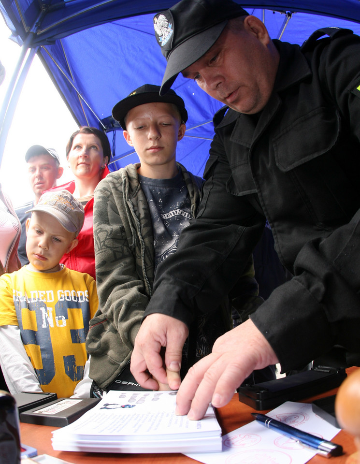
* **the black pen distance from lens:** 73.1 centimetres
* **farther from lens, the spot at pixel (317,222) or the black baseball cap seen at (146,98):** the black baseball cap seen at (146,98)
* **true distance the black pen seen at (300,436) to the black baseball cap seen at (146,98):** 100.8 centimetres
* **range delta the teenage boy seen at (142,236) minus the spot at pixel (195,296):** 31.0 centimetres
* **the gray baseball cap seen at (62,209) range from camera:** 156.7 centimetres
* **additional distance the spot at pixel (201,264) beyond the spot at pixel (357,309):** 27.2 centimetres
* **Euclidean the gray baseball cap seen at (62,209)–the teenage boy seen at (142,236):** 34.0 centimetres
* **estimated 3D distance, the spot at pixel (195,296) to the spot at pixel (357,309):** 33.0 centimetres
